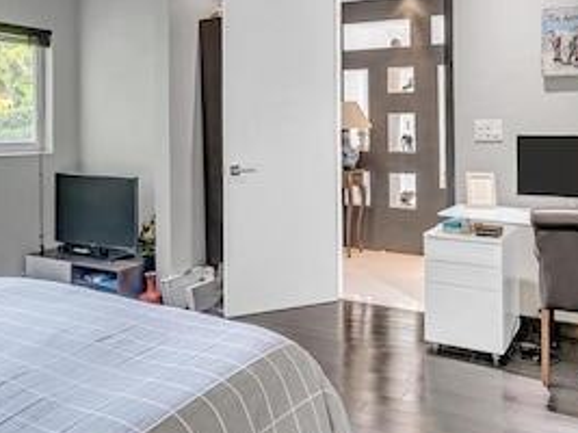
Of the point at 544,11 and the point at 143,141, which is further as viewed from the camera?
the point at 143,141

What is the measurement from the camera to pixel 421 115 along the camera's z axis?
17.6 feet

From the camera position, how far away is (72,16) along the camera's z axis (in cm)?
462

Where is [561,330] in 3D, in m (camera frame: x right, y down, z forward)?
(1.62, 0.64, 3.47)

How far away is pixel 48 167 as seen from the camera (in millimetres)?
4600

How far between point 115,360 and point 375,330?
2.29 m

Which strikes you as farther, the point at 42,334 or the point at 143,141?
the point at 143,141

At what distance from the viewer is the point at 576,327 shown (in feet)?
11.3

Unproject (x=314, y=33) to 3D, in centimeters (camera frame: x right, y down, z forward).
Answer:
(19, -131, 387)

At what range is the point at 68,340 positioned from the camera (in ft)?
5.53

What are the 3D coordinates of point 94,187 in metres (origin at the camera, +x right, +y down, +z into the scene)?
(-1.50, -0.26, 4.43)

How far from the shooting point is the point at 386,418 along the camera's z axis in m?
2.59

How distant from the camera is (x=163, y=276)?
409 cm

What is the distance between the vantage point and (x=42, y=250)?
4557 mm

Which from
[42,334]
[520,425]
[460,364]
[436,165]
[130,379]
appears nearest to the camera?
[130,379]

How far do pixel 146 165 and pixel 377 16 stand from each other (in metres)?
2.72

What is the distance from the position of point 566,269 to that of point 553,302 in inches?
7.0

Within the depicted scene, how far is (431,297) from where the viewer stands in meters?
3.19

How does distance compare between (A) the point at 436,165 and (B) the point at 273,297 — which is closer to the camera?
(B) the point at 273,297

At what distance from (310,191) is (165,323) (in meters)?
2.31

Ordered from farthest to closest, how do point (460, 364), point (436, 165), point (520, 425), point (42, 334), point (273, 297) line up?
point (436, 165)
point (273, 297)
point (460, 364)
point (520, 425)
point (42, 334)

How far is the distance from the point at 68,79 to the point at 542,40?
3.64 meters

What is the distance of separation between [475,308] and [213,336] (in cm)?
182
